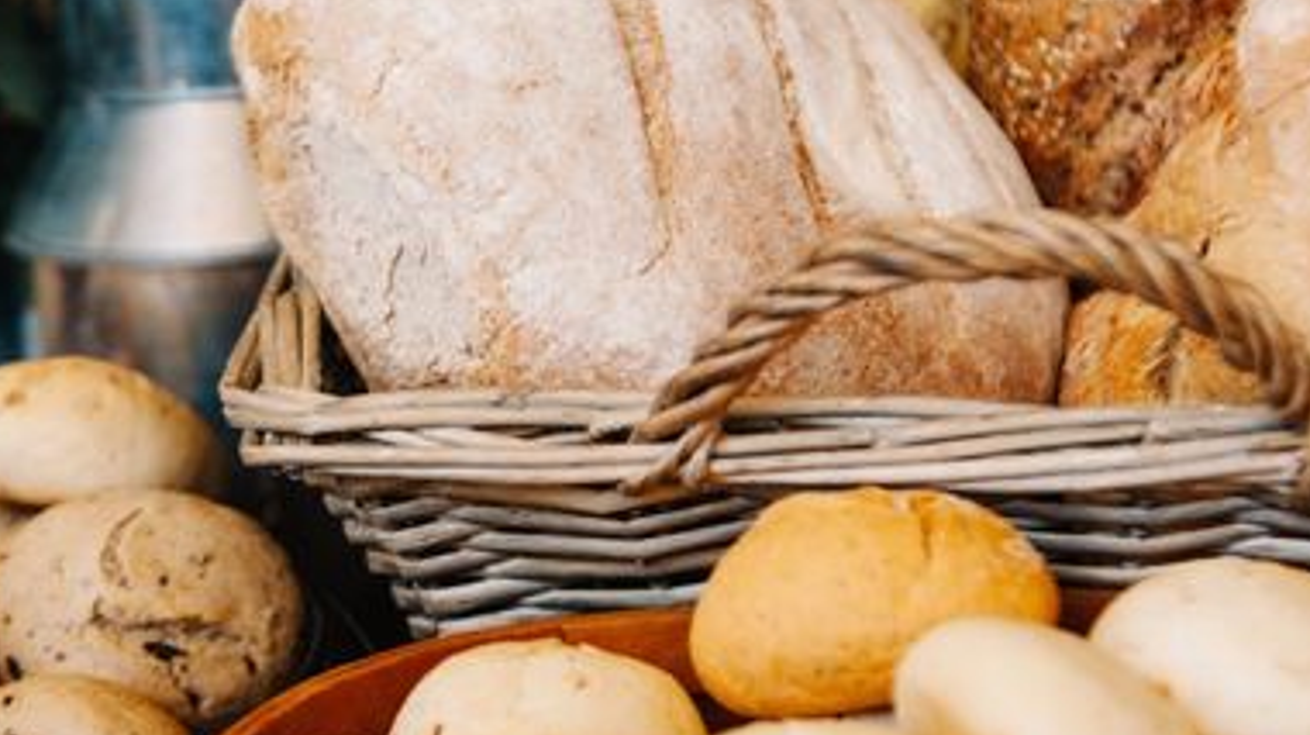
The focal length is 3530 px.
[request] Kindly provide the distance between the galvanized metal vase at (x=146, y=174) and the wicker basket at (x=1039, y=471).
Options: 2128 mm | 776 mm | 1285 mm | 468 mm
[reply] 468 mm
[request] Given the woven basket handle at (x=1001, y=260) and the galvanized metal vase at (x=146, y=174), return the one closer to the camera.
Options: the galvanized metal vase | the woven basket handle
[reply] the woven basket handle
